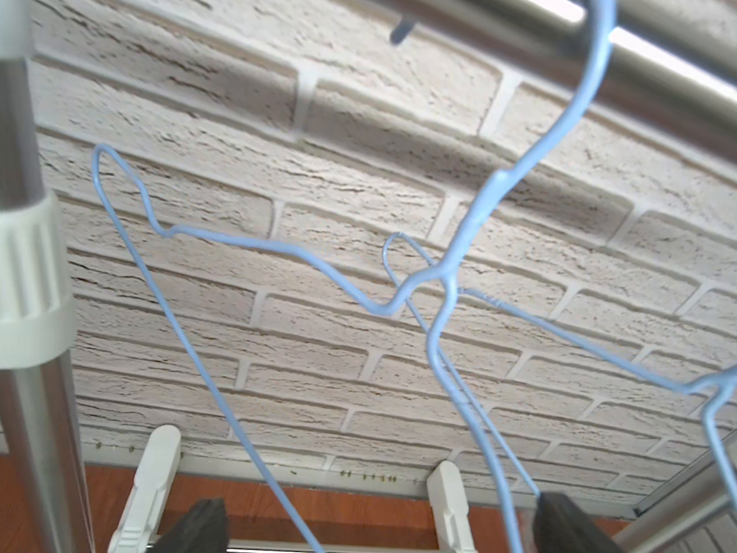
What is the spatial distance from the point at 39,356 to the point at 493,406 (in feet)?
1.534

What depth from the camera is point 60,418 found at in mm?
155

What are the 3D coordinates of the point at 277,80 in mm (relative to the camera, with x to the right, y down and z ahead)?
(-64, -129, 285)

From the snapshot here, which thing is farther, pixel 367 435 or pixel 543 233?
pixel 367 435

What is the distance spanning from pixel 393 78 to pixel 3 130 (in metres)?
0.238

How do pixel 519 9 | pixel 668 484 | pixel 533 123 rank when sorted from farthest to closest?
pixel 668 484 > pixel 533 123 > pixel 519 9

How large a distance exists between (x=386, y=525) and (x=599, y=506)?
39.1cm

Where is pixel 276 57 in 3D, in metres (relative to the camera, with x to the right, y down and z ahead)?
(-0.063, -0.141, 0.277)

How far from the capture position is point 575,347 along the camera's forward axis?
17.33 inches

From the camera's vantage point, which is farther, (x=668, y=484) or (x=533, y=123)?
(x=668, y=484)

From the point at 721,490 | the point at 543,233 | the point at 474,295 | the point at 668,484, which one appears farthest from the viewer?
the point at 668,484

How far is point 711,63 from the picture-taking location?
9.8 centimetres

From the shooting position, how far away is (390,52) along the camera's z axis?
0.278m

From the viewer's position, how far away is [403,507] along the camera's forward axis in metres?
0.515

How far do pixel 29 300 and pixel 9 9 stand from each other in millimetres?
72

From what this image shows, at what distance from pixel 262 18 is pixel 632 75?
0.243m

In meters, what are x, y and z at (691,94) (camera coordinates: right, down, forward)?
(0.085, -0.045, 0.101)

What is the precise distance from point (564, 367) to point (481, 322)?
135 millimetres

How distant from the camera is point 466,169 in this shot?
0.323 m

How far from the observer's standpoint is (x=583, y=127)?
0.306 metres

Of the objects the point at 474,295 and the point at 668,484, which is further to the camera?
the point at 668,484

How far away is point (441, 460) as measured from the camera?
1.794 ft

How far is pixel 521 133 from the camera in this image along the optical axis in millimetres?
310
